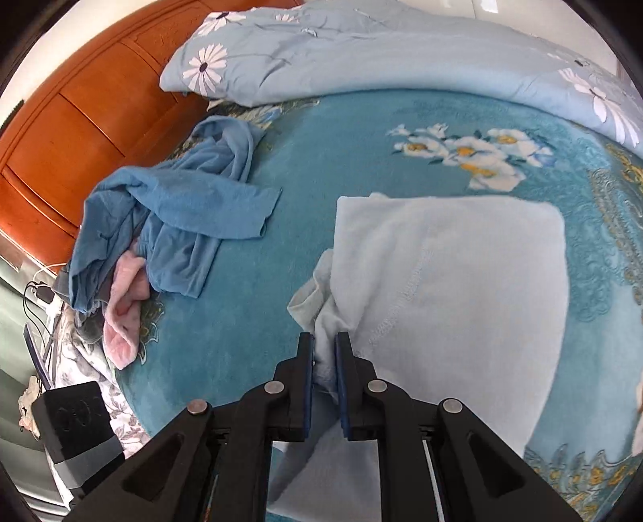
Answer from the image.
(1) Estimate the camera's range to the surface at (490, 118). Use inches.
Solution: 9.6 in
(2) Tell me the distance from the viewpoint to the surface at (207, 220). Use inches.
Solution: 12.0 in
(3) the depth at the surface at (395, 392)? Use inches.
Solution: 2.8 in
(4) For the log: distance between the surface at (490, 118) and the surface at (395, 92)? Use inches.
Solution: 7.3 in
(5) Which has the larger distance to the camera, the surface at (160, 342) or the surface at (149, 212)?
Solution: the surface at (149, 212)
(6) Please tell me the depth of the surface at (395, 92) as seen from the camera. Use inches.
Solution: 13.6 in
